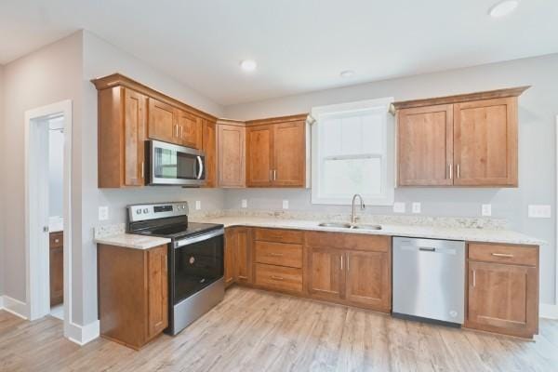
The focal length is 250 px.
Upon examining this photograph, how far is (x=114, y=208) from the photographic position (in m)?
2.46

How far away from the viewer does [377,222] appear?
326 centimetres

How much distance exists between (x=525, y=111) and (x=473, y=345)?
2.48 meters

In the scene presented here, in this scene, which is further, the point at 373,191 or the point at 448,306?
the point at 373,191

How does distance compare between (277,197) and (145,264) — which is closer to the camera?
(145,264)

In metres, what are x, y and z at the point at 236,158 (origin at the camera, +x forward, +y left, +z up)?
(3.70, 0.63, 0.41)

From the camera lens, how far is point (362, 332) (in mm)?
2377

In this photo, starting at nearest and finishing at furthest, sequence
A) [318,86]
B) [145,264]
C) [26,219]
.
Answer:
[145,264] < [26,219] < [318,86]

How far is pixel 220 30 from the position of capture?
2.24 meters

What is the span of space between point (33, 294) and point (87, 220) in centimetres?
124

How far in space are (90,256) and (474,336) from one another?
11.8 ft

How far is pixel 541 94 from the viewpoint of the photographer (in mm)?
2670

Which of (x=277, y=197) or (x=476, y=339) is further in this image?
(x=277, y=197)

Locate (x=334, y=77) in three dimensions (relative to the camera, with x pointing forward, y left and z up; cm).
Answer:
(321, -72, 140)

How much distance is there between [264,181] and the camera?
3.63 metres

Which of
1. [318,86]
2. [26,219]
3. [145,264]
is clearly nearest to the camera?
[145,264]

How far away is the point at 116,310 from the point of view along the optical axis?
2.21 metres

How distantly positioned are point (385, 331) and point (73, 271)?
2.96 m

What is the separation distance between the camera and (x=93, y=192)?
2281 millimetres

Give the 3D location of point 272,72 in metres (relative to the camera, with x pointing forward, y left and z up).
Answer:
(3.08, 0.08, 1.41)

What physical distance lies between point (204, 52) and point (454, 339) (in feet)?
12.2

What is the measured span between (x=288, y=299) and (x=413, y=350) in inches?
55.2

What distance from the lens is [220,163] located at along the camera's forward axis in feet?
11.7
